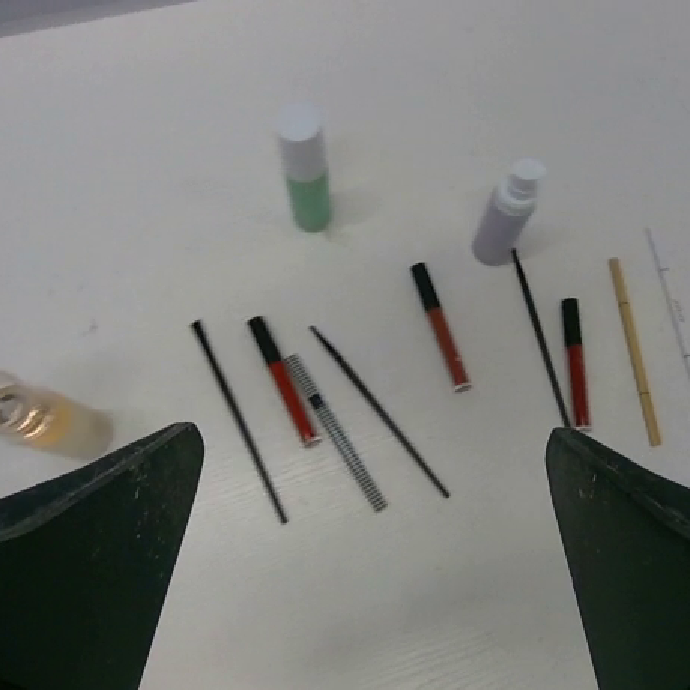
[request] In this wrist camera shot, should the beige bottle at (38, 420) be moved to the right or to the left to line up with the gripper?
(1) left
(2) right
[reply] 2
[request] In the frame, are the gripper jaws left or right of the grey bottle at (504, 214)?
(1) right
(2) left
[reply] 2
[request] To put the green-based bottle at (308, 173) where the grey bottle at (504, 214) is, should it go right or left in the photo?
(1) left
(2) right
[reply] 2
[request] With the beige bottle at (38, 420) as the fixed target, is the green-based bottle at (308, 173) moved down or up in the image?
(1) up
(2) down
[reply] 2
